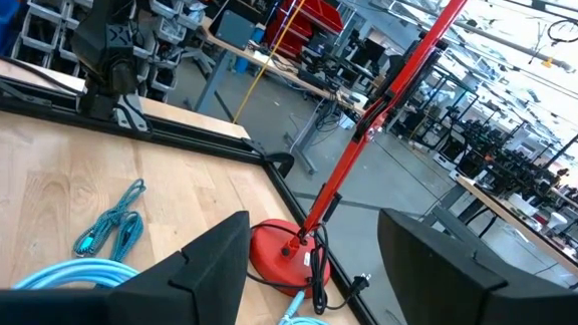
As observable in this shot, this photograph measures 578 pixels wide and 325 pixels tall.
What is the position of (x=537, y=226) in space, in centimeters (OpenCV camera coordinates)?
(178.4, 45.8, 234.9)

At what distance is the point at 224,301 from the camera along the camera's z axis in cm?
7.5

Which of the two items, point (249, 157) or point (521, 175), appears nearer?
point (249, 157)

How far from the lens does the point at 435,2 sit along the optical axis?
16.890 ft

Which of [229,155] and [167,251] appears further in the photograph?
[229,155]

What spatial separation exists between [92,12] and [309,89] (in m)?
2.344

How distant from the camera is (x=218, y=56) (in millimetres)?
2601

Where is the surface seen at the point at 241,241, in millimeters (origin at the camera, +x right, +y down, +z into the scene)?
(-13, 22, 89)

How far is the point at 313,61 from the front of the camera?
282.1 cm

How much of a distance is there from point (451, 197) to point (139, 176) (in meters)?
2.741

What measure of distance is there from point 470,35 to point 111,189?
540.4 cm

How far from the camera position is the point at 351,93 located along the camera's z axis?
10.556ft

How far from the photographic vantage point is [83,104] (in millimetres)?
533

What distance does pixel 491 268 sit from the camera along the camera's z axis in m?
0.065

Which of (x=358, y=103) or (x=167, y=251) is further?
(x=358, y=103)

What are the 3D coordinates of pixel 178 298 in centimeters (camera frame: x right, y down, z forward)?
(-1.8, 2.2, 5.2)

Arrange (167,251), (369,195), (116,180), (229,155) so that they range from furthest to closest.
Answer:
(369,195) → (229,155) → (116,180) → (167,251)

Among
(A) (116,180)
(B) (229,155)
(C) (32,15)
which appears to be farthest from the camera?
(C) (32,15)

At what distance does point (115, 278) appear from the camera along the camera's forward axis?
324 millimetres

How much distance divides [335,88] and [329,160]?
116.6 centimetres

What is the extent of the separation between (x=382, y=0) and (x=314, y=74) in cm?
343.3

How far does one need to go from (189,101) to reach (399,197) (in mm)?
2823

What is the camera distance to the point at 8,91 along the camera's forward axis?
47.4 centimetres
